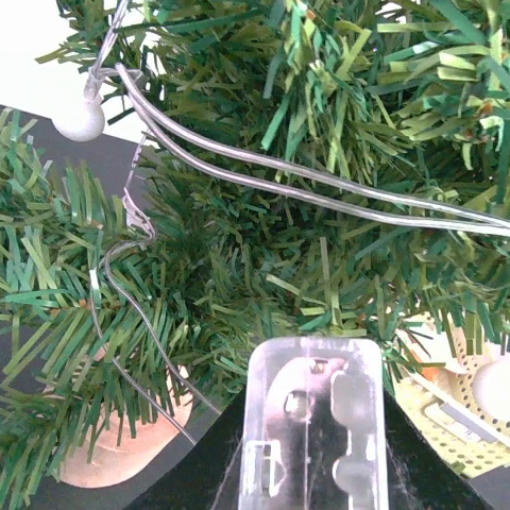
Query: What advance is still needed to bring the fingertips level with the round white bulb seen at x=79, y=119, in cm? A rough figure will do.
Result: The round white bulb seen at x=79, y=119 lies ahead of the gripper tips, along the gripper axis, by 6 cm.
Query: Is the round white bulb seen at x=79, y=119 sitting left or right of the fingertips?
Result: Compared with the jaws, the round white bulb seen at x=79, y=119 is off to the left.
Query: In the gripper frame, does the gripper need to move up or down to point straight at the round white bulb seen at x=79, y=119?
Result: In gripper coordinates, pointing straight at the round white bulb seen at x=79, y=119 requires the gripper to move up.
